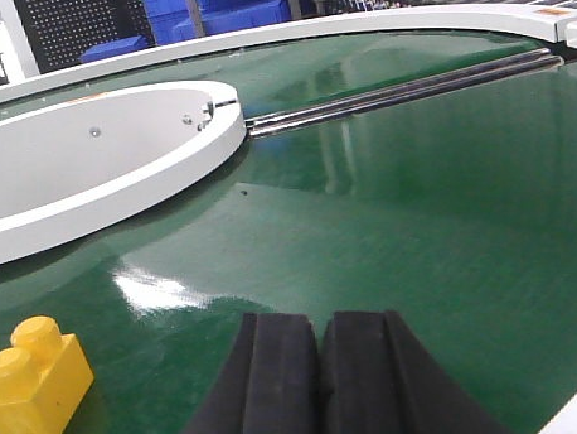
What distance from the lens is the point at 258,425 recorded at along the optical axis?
0.397ft

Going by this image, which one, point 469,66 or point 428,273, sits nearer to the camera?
point 428,273

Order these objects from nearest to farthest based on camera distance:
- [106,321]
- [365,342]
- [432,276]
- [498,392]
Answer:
[365,342] → [498,392] → [432,276] → [106,321]

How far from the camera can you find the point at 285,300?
45.9 centimetres

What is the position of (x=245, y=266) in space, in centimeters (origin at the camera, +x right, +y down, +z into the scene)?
(-3.6, 4.1, 52.2)

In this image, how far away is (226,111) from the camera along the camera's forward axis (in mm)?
871

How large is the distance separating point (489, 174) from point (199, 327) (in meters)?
0.302

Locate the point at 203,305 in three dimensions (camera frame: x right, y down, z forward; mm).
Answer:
(-65, 68, 481)

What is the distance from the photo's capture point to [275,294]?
46.9cm

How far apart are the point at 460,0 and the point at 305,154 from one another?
50.64 inches

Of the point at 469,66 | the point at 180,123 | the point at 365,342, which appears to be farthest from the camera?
the point at 180,123

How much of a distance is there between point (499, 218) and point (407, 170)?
15.0cm

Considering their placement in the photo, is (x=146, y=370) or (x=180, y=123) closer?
(x=146, y=370)

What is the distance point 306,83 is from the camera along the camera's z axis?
1097 mm

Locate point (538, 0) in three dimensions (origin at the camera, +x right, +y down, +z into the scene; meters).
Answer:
(0.632, -0.548, 1.537)

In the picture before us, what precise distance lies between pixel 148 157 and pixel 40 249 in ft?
1.958

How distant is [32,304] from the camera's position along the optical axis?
1.809 ft

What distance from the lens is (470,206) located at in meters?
0.522

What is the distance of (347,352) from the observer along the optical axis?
0.100m

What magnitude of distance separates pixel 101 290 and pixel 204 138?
279 millimetres

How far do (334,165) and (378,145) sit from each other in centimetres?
6.5

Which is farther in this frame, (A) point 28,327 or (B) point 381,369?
(A) point 28,327

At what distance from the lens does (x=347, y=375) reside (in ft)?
0.325
